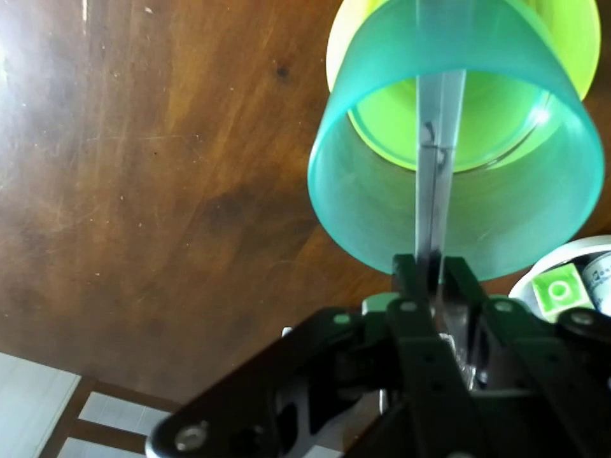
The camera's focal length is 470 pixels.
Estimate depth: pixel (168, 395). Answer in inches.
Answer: approximately 26.8 inches
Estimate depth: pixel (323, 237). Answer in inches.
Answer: approximately 14.9 inches
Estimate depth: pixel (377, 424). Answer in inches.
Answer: approximately 3.4 inches
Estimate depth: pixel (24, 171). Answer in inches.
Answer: approximately 15.2 inches
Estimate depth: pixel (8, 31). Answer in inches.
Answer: approximately 11.7 inches
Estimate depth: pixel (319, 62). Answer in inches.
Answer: approximately 10.6 inches
